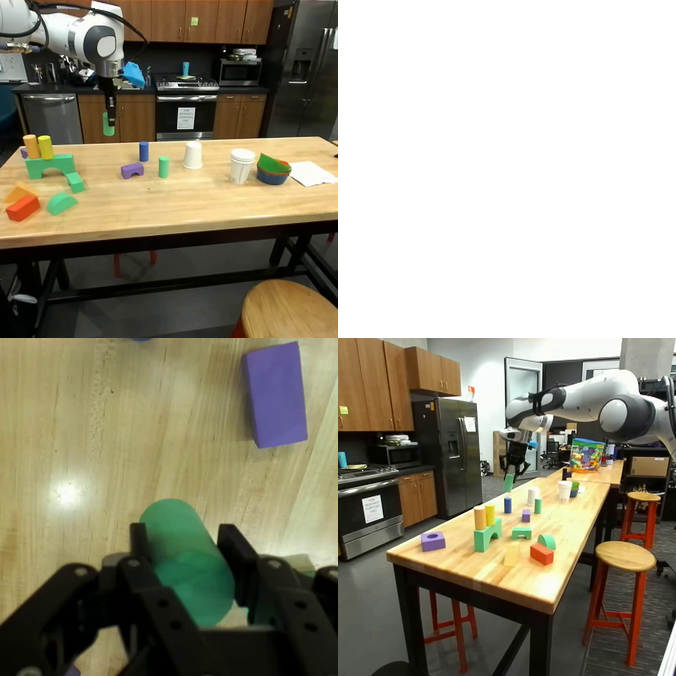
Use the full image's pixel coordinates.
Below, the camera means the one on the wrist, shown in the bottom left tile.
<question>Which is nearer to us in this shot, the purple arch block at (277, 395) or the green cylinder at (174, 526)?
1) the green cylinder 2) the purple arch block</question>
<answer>1)</answer>
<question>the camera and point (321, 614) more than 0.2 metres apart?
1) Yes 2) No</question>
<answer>2)</answer>
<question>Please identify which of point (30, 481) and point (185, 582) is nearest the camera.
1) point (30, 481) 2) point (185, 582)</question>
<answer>2)</answer>
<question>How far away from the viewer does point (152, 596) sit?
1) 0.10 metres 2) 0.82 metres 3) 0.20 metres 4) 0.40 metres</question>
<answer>1)</answer>
